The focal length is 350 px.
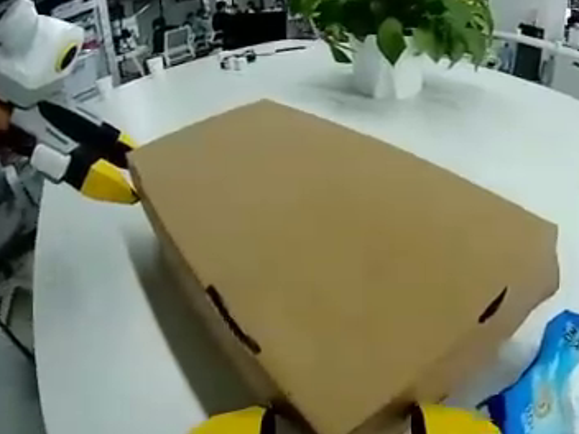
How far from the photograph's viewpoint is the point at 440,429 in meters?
0.08

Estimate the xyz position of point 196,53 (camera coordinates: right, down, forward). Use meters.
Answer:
(-1.550, -2.625, 4.996)

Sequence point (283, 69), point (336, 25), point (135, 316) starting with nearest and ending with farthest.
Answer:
1. point (135, 316)
2. point (336, 25)
3. point (283, 69)

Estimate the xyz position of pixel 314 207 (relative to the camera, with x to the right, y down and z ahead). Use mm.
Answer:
(12, -4, 164)

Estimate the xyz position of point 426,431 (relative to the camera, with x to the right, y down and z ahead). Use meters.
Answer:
(0.037, 0.060, 0.078)

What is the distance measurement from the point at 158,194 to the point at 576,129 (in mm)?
696

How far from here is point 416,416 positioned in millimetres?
89

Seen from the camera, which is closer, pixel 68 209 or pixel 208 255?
pixel 208 255

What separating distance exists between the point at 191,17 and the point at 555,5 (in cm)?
589.4

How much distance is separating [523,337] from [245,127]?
0.26 metres

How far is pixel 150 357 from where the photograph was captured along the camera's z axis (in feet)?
0.71

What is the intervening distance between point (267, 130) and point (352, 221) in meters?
0.13

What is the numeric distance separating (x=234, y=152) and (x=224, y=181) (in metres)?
0.04

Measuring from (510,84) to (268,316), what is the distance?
92.2 centimetres

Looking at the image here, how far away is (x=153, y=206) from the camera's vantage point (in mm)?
192

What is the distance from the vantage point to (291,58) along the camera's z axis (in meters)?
1.10

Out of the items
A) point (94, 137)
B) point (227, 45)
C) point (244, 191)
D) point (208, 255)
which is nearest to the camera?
point (208, 255)

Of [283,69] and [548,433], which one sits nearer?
[548,433]

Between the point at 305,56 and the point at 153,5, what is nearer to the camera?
the point at 305,56

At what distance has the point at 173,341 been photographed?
0.746 feet

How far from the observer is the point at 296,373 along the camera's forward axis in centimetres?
9.7

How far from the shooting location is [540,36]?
337.6 cm

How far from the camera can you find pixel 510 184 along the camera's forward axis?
0.34 m
